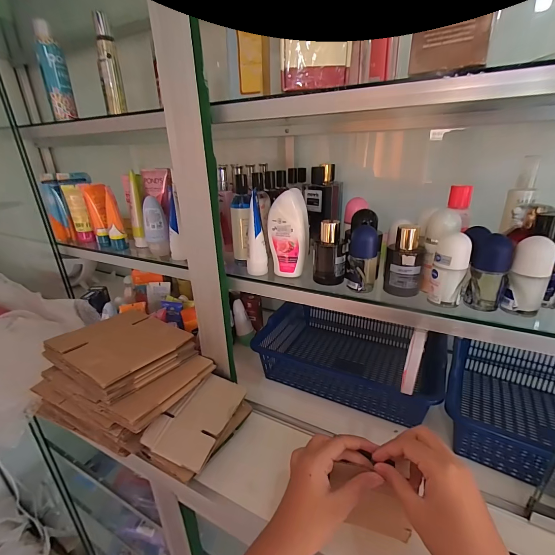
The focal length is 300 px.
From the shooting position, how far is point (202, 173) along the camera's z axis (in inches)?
15.81

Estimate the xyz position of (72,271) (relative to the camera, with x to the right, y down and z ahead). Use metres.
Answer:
(-0.692, -0.020, 1.014)

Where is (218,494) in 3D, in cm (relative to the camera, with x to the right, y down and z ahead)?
(-8.0, 29.4, 40.8)

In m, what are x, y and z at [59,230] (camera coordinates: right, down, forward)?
(-0.536, -0.115, 0.740)

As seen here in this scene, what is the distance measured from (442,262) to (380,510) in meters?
0.317

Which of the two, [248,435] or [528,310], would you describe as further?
[248,435]

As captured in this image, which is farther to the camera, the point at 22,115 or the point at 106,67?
the point at 22,115

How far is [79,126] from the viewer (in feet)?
3.626

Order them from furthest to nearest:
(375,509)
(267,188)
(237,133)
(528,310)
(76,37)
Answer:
(76,37) → (237,133) → (267,188) → (375,509) → (528,310)

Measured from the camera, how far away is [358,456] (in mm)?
356

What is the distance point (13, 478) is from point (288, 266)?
1274mm

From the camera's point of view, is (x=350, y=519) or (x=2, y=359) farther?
(x=2, y=359)

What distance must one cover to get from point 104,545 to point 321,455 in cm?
128.3

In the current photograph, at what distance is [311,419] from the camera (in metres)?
0.517

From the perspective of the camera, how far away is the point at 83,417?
0.449 meters

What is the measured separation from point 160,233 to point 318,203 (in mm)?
308

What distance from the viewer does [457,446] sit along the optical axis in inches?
17.62

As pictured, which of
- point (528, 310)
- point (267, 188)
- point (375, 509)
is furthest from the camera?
point (267, 188)

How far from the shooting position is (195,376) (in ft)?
1.637

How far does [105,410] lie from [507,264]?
0.541 metres

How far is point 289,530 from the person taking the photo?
300 mm

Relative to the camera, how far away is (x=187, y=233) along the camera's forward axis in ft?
1.607

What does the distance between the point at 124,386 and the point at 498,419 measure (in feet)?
1.994
